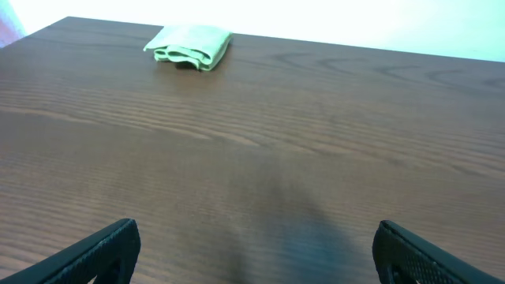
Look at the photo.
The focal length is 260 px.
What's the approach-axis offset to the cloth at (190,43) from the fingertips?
39.7 cm.
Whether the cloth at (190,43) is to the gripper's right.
Nope.
